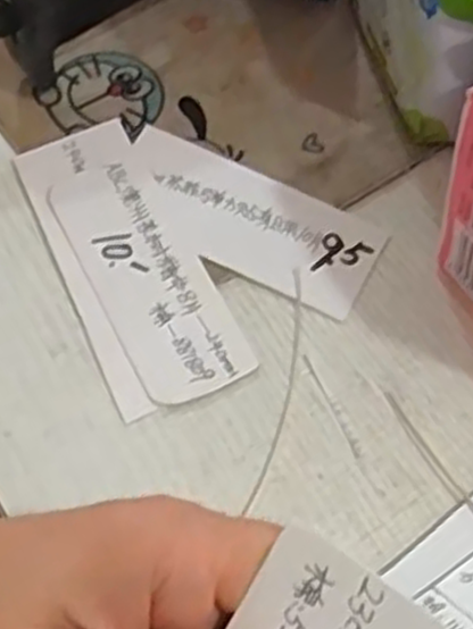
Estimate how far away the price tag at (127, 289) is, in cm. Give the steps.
Endpoints: (79, 132), (194, 399)
Physical size: about 11.0 cm
Apparent size = sqrt((194 - 79)^2 + (399 - 132)^2) = 291 px
Focal length: about 850 px
Depth = focal length * physical size / apparent size = 850 * 11.0 / 291 = 32.1 cm
